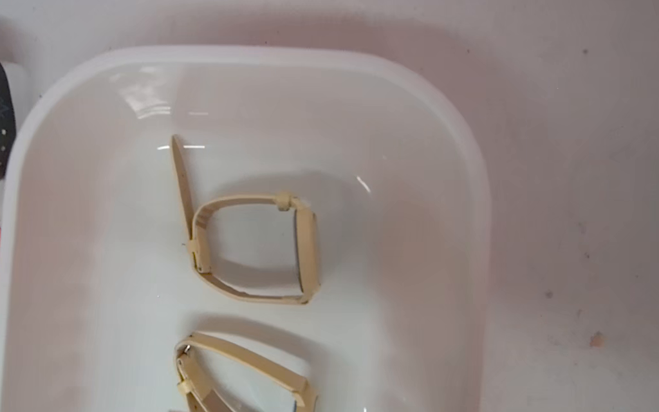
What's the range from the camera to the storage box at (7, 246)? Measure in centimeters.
13.1 cm
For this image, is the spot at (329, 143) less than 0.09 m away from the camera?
No
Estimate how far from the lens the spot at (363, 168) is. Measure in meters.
0.212 m
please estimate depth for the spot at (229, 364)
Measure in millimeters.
197 mm
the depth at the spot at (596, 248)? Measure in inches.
9.3 in
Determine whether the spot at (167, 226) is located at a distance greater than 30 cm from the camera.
No
